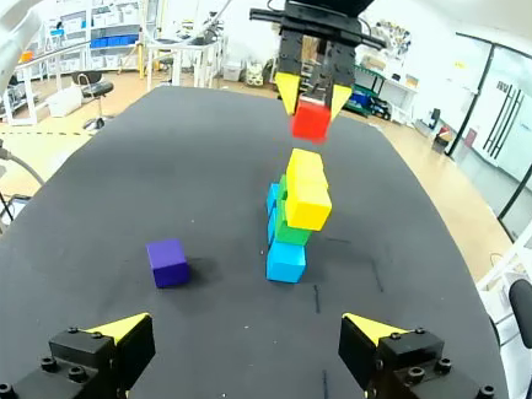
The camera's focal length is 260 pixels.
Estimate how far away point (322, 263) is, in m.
0.279
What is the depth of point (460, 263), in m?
0.324
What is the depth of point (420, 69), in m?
3.243
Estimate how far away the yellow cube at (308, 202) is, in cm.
22.2
